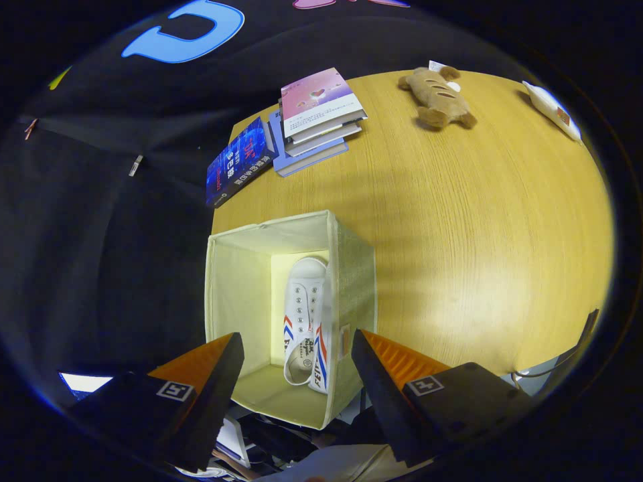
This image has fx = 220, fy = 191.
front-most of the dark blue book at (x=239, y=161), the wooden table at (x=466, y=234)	The wooden table
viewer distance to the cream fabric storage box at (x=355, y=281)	24.9 centimeters
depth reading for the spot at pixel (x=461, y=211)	30.0 centimeters
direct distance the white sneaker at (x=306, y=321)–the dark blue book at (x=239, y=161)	44.5 centimeters
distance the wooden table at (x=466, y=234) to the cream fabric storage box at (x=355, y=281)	20.2 centimeters
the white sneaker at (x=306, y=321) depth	30.2 centimeters
